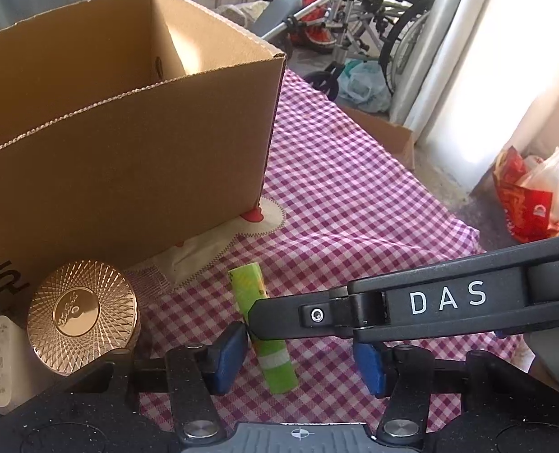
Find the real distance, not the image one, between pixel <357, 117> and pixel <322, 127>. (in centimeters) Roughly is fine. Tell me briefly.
roughly 78 cm
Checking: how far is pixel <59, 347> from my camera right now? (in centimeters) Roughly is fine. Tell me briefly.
The camera is 11 cm from pixel <59, 347>.
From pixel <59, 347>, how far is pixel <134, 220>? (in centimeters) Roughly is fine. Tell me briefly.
The distance is about 7 cm.
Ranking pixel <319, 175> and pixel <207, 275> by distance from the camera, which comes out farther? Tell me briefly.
Pixel <319, 175> lies farther out.
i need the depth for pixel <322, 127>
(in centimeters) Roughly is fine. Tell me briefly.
Maybe 29 cm.
